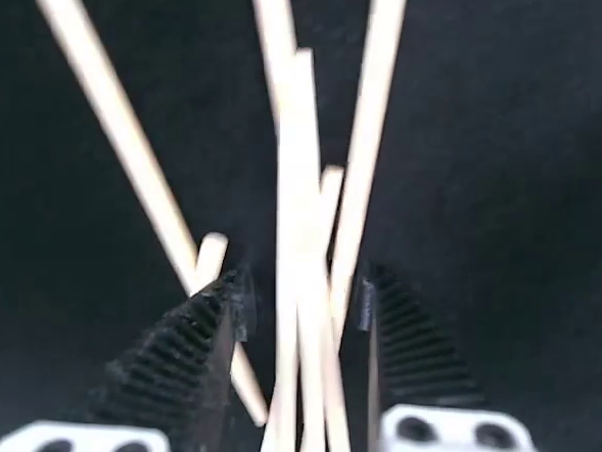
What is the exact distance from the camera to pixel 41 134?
10.5 centimetres

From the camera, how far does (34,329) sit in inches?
4.98

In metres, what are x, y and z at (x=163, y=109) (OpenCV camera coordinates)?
(-0.031, -0.026, 0.104)

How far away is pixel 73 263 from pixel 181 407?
2.12 inches

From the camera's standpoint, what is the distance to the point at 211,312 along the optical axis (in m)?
0.108

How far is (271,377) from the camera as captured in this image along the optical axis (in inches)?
5.53

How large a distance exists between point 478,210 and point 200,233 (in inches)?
2.81

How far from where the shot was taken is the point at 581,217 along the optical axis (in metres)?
0.123

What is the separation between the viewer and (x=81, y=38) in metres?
0.098

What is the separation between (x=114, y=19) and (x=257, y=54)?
0.030 meters

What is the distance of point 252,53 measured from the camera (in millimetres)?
101

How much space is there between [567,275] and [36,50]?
0.470 feet

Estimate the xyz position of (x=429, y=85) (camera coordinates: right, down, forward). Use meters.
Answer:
(0.029, -0.032, 0.105)

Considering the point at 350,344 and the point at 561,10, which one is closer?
the point at 561,10

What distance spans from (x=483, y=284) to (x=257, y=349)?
67 mm

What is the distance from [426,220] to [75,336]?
10.0cm

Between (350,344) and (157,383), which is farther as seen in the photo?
(350,344)

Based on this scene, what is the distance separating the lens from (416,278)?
12.8 cm

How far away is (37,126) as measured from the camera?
0.104 m

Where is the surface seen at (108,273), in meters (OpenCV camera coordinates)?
(-0.050, 0.012, 0.121)
